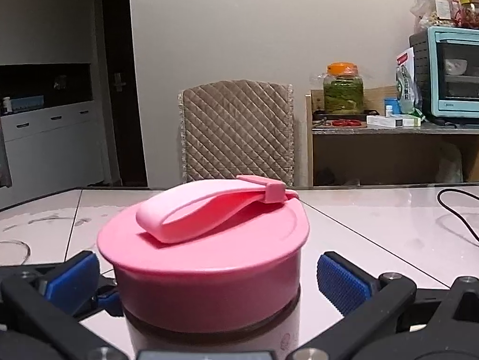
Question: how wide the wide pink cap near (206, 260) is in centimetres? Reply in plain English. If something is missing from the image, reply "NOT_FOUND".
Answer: Somewhere near 7.9 cm.

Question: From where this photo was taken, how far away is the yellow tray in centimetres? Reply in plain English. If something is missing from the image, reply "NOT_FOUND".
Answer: NOT_FOUND

